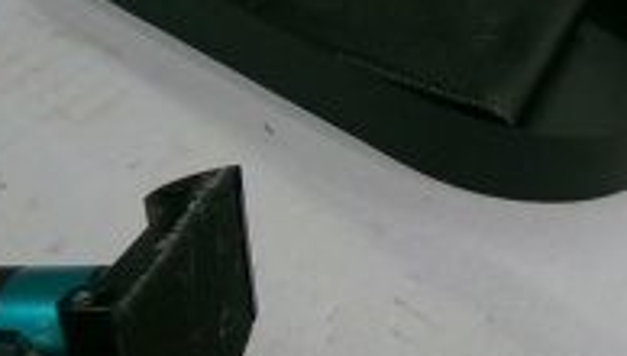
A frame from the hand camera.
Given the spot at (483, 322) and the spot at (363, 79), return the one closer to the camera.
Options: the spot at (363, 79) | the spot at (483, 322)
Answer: the spot at (483, 322)
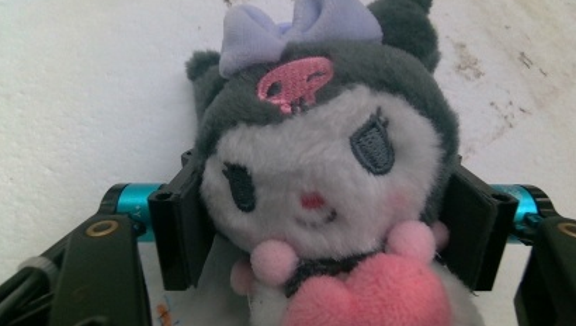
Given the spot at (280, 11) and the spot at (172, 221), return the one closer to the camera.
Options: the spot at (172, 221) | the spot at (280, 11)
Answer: the spot at (172, 221)
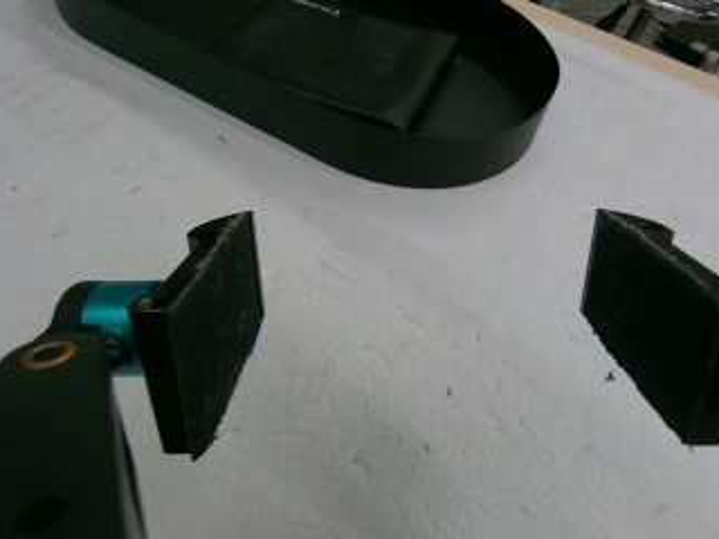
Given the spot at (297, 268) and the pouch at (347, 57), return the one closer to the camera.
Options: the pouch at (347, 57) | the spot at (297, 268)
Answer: the spot at (297, 268)
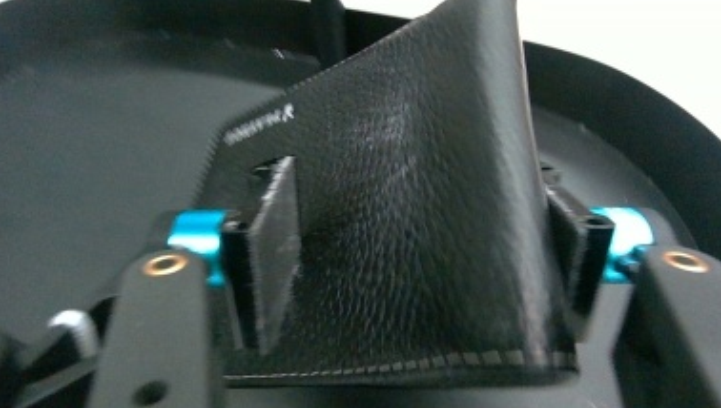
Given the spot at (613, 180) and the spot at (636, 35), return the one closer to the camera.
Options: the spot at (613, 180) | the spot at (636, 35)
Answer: the spot at (613, 180)
